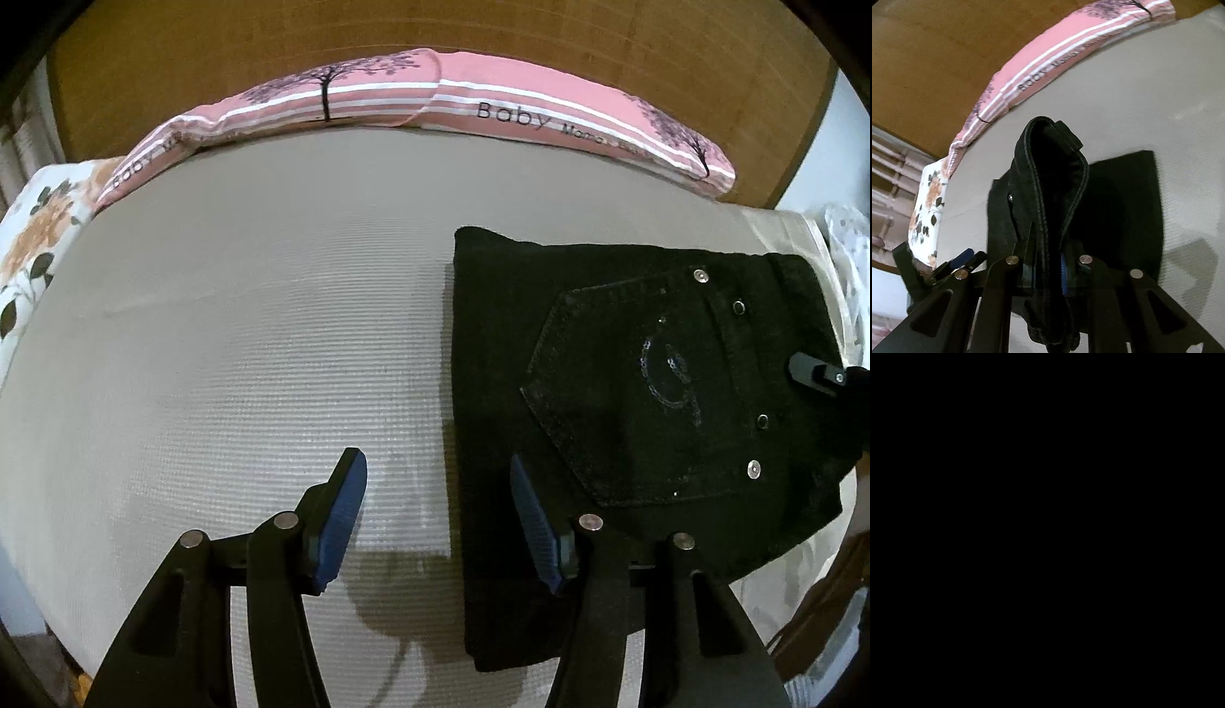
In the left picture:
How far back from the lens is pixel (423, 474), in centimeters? roughly 16.3 cm
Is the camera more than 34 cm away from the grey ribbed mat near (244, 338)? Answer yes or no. no
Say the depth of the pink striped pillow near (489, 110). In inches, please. roughly 12.7 in
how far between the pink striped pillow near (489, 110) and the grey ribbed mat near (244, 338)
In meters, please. roughly 0.380 m
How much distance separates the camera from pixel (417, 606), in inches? roughly 5.2 in
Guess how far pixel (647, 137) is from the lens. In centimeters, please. roughly 33.5 cm
